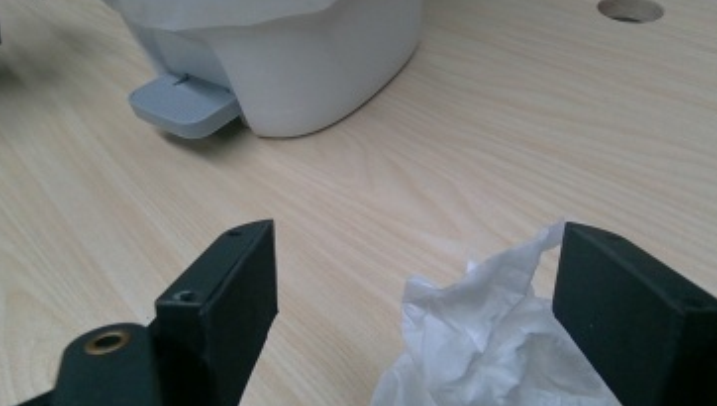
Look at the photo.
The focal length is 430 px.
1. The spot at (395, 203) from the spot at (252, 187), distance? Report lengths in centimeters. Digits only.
8.3
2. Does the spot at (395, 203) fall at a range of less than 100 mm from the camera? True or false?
false
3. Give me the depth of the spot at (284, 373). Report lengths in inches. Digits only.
6.8
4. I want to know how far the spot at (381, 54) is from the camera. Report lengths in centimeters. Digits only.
27.7
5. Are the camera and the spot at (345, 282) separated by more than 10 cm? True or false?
true
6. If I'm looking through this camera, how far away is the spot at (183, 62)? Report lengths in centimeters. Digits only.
27.0
